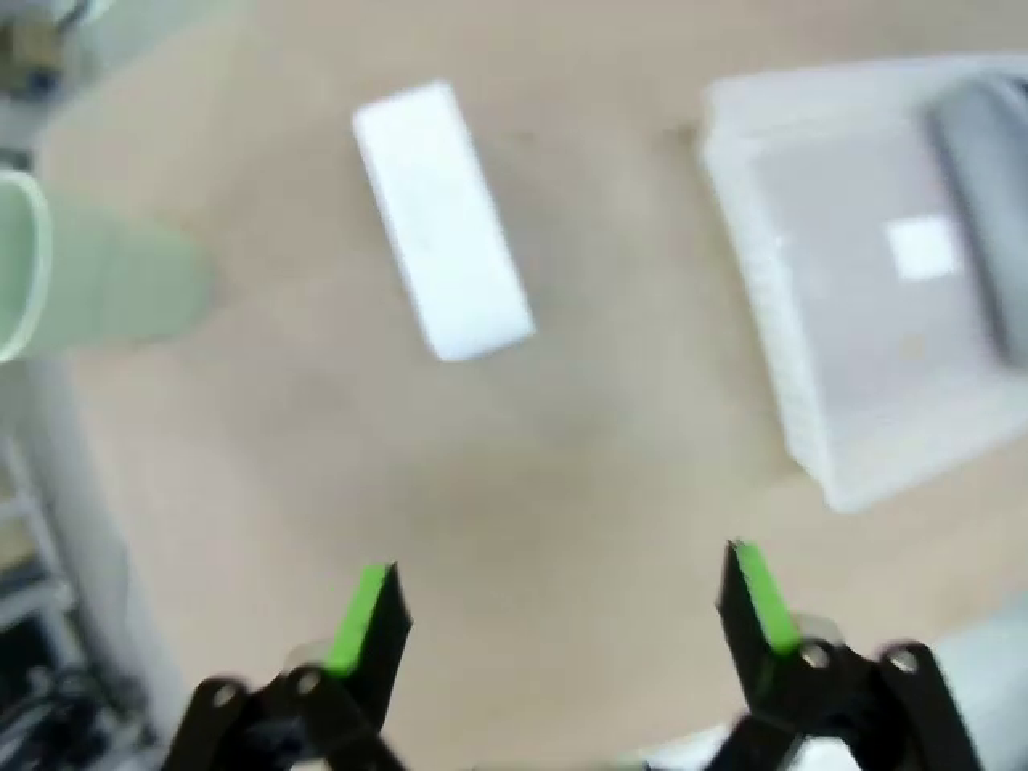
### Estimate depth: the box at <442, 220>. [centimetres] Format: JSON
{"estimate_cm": 26}

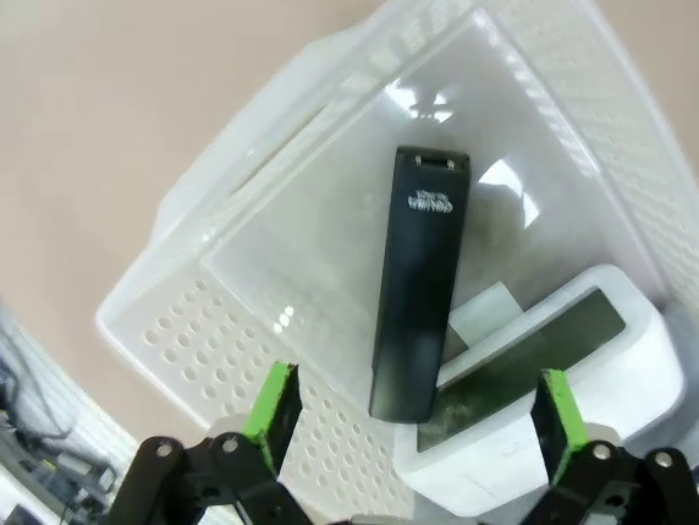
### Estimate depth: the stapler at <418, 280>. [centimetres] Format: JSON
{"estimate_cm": 18}

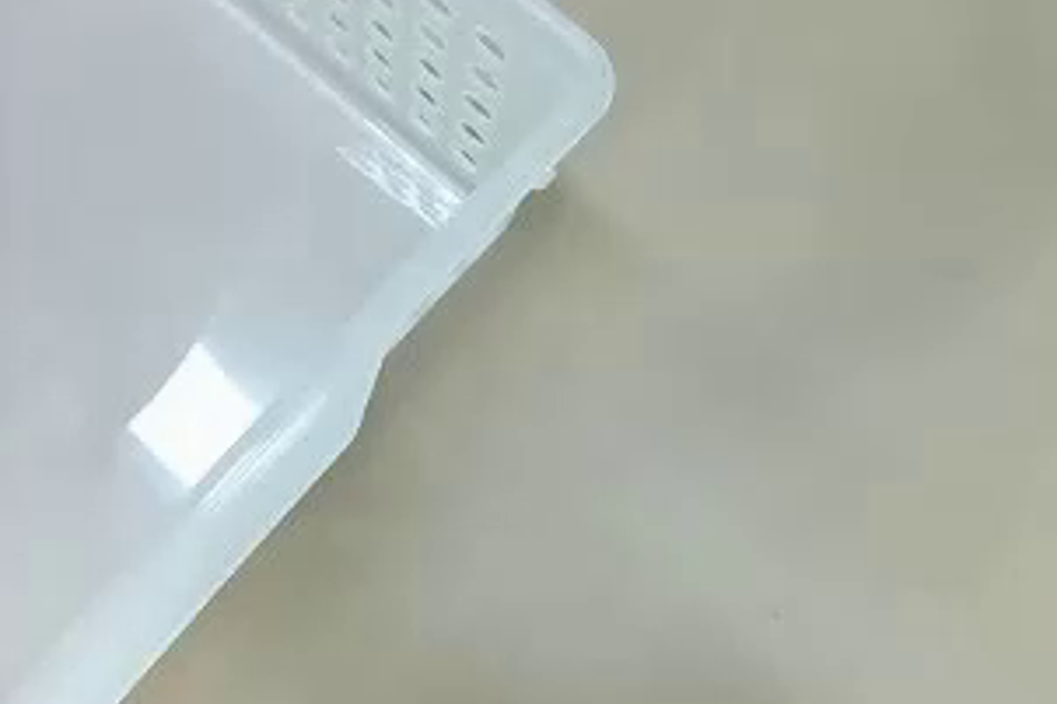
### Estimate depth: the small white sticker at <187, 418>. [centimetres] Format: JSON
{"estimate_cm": 26}

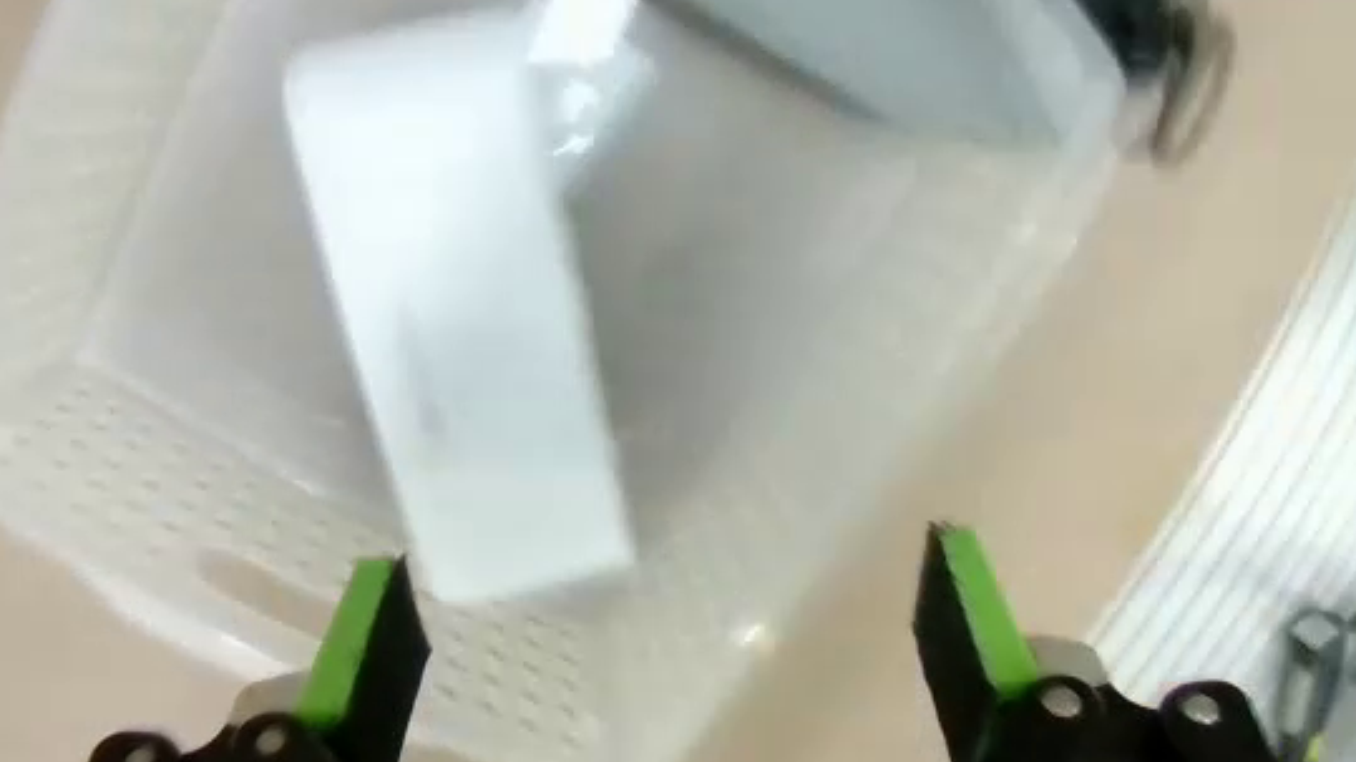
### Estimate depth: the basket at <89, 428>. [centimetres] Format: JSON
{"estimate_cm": 23}

